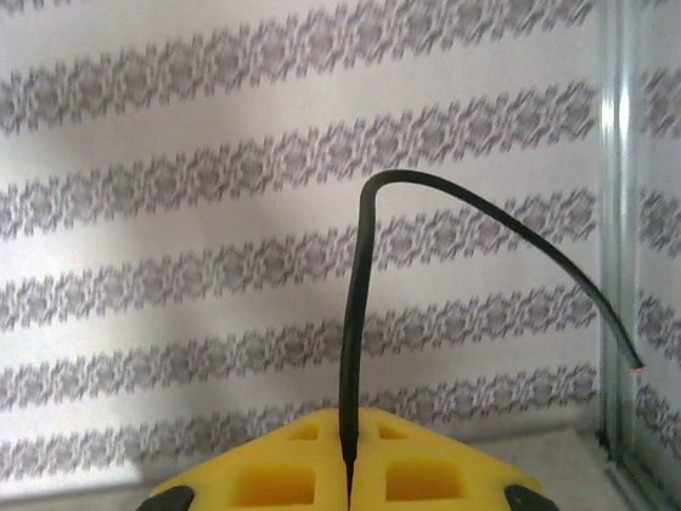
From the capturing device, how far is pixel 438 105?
0.595 metres

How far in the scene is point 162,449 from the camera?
77.2 cm

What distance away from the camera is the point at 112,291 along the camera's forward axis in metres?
0.689

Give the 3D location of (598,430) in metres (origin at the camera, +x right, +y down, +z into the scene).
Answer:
(0.395, 0.267, 0.725)

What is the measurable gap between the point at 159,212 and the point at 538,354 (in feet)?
1.895

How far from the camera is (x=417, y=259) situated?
66.2cm

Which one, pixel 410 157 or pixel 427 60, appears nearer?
pixel 427 60

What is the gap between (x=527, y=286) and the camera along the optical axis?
0.668 metres

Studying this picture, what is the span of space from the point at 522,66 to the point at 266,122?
32.2 centimetres

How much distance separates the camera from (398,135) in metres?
0.610

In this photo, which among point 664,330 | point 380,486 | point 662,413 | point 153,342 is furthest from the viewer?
point 153,342

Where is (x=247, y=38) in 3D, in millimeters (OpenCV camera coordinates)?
(-113, -265, 580)

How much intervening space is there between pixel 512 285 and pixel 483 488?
645 millimetres

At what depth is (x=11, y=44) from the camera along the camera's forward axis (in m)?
0.586

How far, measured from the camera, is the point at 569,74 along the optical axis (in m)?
0.576

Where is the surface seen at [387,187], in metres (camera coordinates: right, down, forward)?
(0.062, -0.089, 0.632)

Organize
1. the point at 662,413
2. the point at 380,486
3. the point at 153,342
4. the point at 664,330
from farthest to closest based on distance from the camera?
the point at 153,342, the point at 662,413, the point at 664,330, the point at 380,486

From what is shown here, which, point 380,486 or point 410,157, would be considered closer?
point 380,486

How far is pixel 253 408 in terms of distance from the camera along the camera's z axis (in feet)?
2.443

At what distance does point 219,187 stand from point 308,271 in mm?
166

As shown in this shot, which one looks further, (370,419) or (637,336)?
(637,336)

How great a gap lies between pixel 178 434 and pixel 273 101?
53.7 centimetres

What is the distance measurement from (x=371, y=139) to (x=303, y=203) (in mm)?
123
